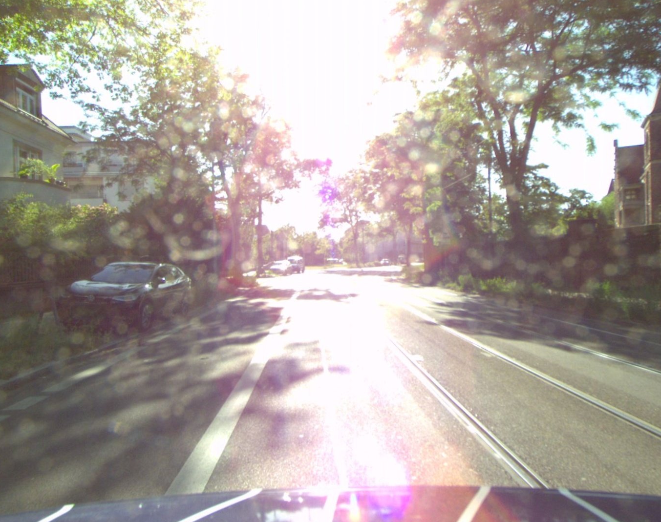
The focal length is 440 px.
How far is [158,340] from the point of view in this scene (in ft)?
33.2

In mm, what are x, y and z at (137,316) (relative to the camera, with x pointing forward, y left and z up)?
(9942, 4301, -1245)

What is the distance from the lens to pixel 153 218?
90.0ft

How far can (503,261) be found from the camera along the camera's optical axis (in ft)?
80.4

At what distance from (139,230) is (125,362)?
69.3ft

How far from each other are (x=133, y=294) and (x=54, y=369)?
3.18 metres

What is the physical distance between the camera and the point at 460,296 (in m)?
18.6

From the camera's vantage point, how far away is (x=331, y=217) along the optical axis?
239ft

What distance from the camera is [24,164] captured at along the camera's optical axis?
20837mm

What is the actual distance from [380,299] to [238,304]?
5.61 metres

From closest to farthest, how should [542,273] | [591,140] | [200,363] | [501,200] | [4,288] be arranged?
[200,363] → [4,288] → [591,140] → [542,273] → [501,200]

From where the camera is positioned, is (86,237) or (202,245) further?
(202,245)

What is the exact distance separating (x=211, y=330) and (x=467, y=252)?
23060 millimetres

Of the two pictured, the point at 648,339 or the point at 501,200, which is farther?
the point at 501,200

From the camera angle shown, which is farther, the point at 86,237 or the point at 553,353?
the point at 86,237

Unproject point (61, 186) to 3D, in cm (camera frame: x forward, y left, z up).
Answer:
(2141, 1284, 353)

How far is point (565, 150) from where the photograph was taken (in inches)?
733

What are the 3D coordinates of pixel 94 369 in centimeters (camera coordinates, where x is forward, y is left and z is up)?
(747, 394, -182)

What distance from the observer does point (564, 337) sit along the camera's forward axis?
9.17 m

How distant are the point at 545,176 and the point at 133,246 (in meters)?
36.9

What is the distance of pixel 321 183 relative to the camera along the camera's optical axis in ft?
254

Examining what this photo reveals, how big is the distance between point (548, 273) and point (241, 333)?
15097 mm

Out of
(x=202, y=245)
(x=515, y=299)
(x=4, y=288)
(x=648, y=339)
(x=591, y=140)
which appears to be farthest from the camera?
(x=202, y=245)
